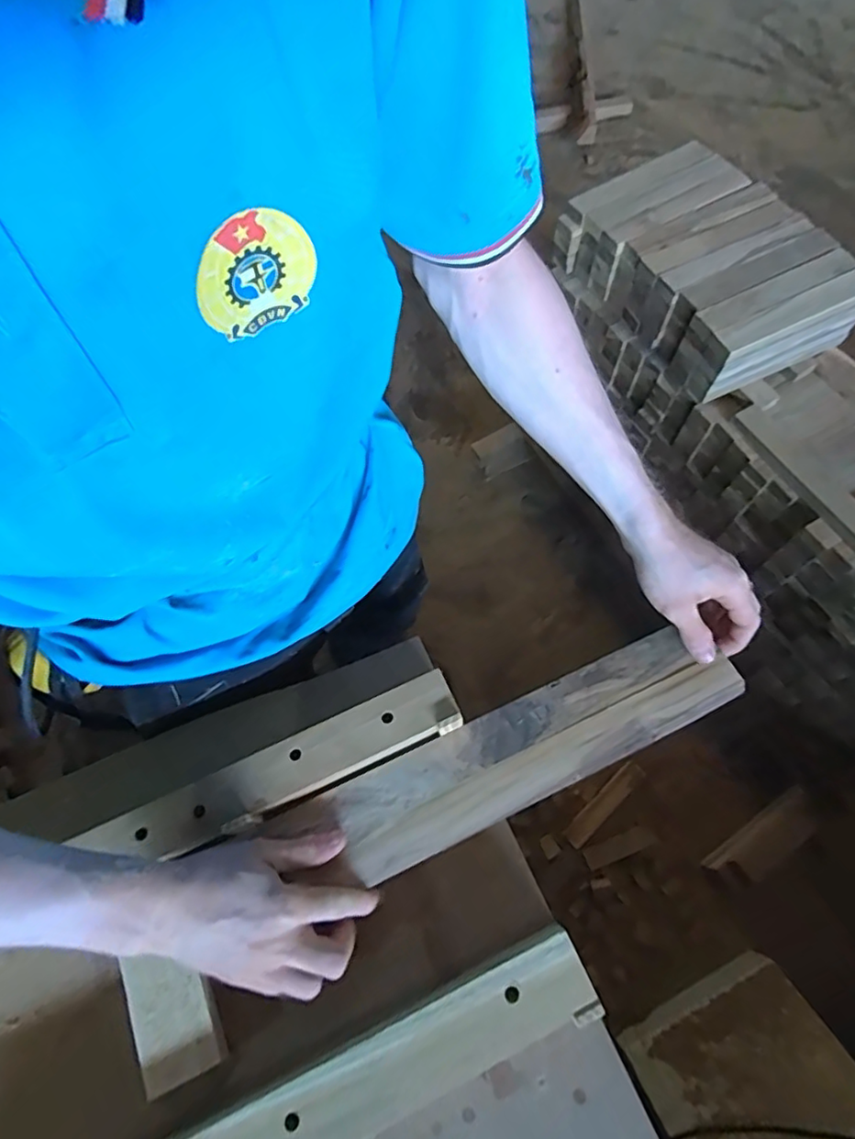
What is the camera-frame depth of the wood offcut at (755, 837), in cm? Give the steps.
Edge pixels: (706, 869), (802, 789)
Actual span across the view ≈ 22.6 cm
Span in the image = √((802 − 706)² + (869 − 789)²) = 125 px
Focal length ≈ 580 px
Distance from the camera = focal length × actual span / span in the image = 580 × 22.6 / 125 = 104.9 cm
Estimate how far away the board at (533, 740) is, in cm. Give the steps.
Edge pixels: (299, 879), (736, 667)
Actual span across the view ≈ 39.1 cm
Span in the image = √((736 − 299)² + (879 − 667)²) = 486 px
Distance from the camera = focal length × actual span / span in the image = 580 × 39.1 / 486 = 46.7 cm
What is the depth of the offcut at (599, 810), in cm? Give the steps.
Edge pixels: (638, 764), (569, 843)
Actual span across the view ≈ 20.9 cm
Span in the image = √((638 − 569)² + (843 − 764)²) = 105 px
Distance from the camera = focal length × actual span / span in the image = 580 × 20.9 / 105 = 115.4 cm
